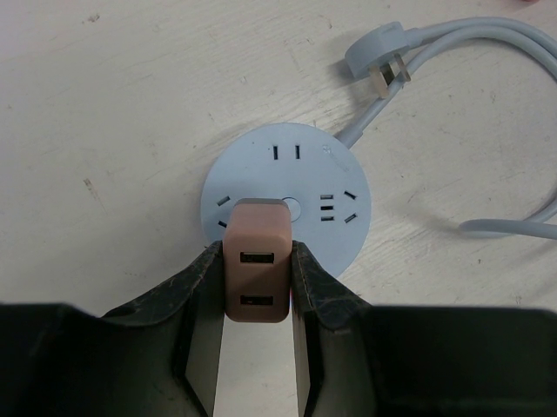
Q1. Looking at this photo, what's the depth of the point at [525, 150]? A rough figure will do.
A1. Maybe 25 centimeters.

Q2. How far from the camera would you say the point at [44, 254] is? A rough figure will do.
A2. 21 centimeters from the camera.

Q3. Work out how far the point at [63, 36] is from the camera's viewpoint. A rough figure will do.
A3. Depth: 20 centimeters.

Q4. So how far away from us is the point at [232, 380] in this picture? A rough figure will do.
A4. Estimated at 10 centimeters.

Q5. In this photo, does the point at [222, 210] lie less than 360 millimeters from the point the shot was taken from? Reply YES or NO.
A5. YES

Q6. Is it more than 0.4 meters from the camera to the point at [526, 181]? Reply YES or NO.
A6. NO

